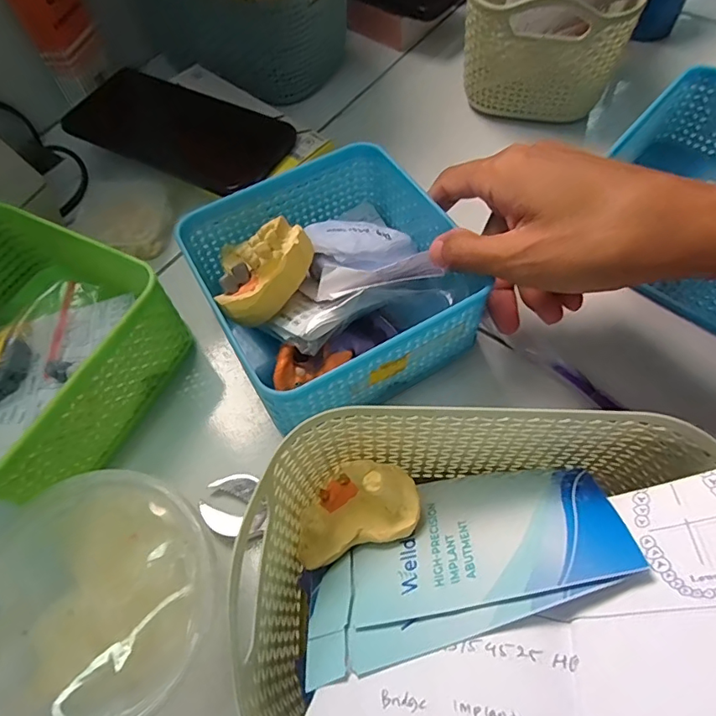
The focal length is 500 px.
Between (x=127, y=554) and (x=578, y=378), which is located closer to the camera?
(x=127, y=554)

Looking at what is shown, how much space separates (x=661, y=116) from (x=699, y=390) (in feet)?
0.637

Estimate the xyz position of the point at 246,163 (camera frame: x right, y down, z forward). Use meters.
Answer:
(-0.098, -0.171, 0.441)

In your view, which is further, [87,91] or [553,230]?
[87,91]

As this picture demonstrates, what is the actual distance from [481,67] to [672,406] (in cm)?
26.6

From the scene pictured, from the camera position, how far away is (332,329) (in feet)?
0.831

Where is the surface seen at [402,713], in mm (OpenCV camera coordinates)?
(13, 104, 148)

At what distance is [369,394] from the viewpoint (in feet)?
0.874

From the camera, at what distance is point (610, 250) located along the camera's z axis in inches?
8.12

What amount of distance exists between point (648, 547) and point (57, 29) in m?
0.472

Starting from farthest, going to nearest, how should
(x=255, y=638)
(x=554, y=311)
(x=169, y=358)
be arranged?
(x=169, y=358), (x=554, y=311), (x=255, y=638)

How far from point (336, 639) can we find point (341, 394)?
0.109 metres

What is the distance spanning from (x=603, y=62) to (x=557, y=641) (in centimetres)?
35.5

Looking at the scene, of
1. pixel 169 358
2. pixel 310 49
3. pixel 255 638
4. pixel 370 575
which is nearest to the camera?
pixel 255 638

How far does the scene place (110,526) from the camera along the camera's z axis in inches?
8.98

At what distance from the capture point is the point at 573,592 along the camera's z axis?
161mm

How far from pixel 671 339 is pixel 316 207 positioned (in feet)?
0.751

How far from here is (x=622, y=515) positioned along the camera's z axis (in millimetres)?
182

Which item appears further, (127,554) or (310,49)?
(310,49)

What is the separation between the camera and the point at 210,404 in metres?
0.318

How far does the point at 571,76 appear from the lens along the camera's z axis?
1.137ft

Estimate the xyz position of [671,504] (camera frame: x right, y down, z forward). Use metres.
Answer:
(0.109, 0.051, 0.175)

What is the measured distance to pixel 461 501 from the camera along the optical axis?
214 millimetres
